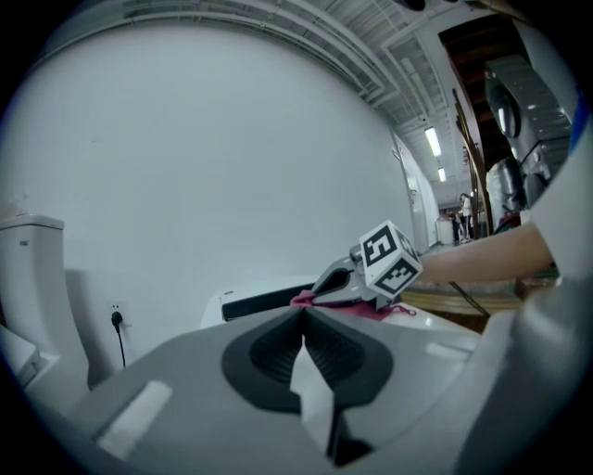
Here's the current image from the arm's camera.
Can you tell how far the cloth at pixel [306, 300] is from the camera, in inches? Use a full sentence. From the viewpoint of this photo, the cloth at pixel [306, 300] is 9.9in away.
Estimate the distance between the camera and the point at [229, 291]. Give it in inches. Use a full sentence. Looking through the camera, the point at [229, 291] is about 12.0in away.
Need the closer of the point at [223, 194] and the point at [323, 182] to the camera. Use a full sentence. Comparing the point at [223, 194] with the point at [323, 182], the nearer to the camera is the point at [223, 194].
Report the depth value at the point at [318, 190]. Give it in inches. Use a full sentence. Measured from the camera, the point at [318, 190] is 27.2in away.
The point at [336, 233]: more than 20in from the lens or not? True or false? True
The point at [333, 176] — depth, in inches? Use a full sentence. In this image, the depth of the point at [333, 176] is roughly 30.3in.
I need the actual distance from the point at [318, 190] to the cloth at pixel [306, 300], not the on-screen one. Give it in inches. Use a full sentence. Going straight from the point at [318, 190] to the cloth at pixel [306, 300] covers 22.5in.
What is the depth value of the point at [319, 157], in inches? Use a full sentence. Relative to the camera, the point at [319, 157] sits at a depth of 28.6in.
